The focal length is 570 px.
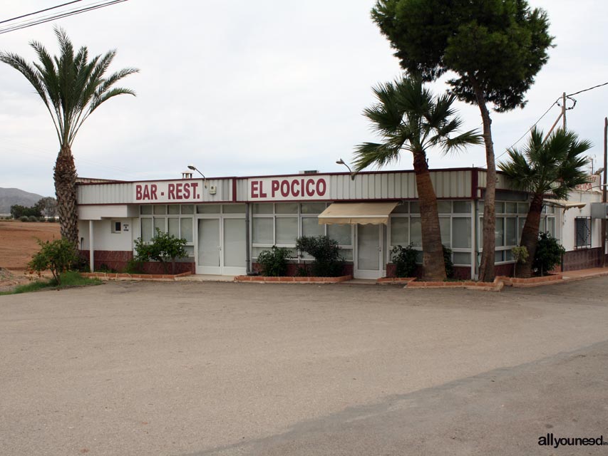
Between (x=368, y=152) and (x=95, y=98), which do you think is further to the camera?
(x=95, y=98)

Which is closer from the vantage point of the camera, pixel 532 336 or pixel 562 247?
pixel 532 336

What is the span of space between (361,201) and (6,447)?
45.1ft

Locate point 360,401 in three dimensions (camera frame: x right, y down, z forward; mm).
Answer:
(580, 1789, 5857)

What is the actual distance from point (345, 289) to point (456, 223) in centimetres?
384

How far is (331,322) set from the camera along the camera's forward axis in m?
10.5

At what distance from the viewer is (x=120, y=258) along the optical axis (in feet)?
69.7

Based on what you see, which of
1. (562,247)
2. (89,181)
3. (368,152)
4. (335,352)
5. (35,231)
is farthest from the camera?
(35,231)

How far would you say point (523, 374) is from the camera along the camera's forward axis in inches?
266

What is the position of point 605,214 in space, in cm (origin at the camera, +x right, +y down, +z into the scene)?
(1194, -52, 2266)

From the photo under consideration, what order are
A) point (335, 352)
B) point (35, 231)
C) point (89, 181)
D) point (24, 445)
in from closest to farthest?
point (24, 445)
point (335, 352)
point (89, 181)
point (35, 231)

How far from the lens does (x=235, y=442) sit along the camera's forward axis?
4.79 metres

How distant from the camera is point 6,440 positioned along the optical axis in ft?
15.9

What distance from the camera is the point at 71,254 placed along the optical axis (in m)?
18.1

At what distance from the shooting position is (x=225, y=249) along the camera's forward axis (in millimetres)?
19853

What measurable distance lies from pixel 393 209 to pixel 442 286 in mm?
3034

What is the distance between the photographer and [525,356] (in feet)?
25.2

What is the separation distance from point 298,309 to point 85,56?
13.4 meters

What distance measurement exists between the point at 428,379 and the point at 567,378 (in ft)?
5.14

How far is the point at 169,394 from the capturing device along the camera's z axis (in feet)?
20.0

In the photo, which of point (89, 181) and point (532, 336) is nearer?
point (532, 336)

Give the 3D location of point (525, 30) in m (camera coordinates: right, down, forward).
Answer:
(5.55, -4.93, 14.29)

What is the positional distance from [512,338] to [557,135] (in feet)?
29.6
